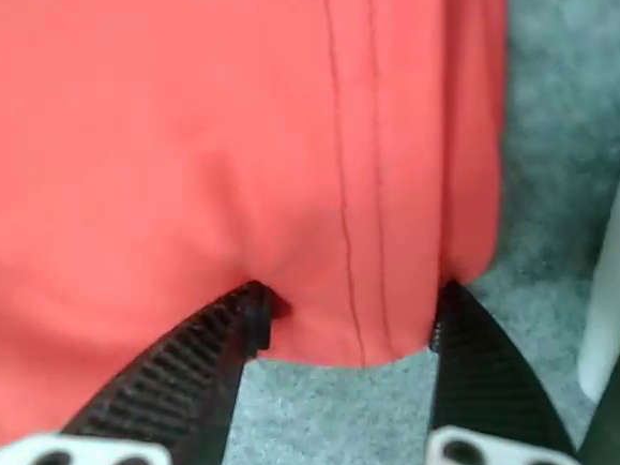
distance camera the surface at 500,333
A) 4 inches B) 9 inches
A)

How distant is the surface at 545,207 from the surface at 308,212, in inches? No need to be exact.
2 inches

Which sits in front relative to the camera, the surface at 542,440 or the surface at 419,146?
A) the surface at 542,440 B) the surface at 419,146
A)

